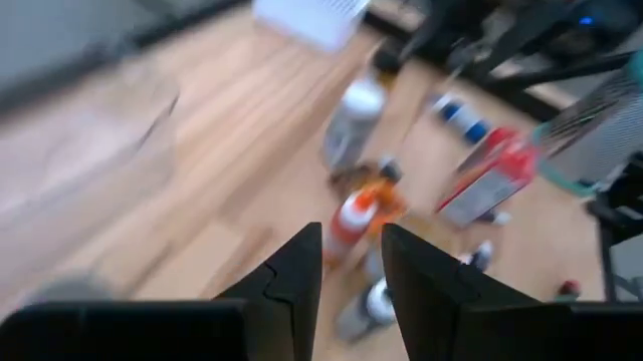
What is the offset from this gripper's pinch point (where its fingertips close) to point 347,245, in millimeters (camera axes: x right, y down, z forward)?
(11, 39, 196)

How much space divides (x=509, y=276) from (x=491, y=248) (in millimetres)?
39

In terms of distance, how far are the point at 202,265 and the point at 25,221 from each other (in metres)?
0.16

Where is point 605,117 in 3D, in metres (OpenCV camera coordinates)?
(0.416, -0.097, 0.476)

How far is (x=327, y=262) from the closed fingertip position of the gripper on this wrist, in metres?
0.24

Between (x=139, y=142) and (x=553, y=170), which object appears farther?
(x=553, y=170)

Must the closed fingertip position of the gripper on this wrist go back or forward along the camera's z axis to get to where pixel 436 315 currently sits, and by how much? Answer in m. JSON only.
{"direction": "back", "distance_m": 0.042}

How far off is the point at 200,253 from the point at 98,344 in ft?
1.00

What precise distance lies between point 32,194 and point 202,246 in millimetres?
169

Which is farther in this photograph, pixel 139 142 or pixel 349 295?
pixel 139 142

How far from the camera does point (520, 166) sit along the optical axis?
0.34 metres

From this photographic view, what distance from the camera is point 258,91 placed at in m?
0.48

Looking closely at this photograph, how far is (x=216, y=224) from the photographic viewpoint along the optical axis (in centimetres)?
34.4

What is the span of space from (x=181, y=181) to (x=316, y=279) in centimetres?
31.5

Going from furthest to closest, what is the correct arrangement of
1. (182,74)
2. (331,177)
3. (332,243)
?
1. (182,74)
2. (331,177)
3. (332,243)

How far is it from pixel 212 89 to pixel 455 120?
39.1 centimetres

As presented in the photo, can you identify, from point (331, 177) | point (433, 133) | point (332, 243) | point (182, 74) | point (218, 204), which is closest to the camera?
point (332, 243)

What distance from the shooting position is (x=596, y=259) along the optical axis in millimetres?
465

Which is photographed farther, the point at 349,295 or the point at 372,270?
the point at 349,295

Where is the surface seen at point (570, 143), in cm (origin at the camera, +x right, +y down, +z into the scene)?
(39.8, -6.4, 52.2)

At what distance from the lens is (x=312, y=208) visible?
38.7 centimetres

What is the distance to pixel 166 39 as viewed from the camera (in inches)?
19.48

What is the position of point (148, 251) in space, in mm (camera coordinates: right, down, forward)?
(-168, 65, 309)

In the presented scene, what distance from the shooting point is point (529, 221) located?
0.47 m

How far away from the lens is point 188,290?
298 millimetres

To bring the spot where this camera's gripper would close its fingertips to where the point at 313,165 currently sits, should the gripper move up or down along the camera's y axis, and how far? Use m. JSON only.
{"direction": "up", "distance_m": 0.042}

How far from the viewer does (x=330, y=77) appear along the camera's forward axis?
1.802 feet
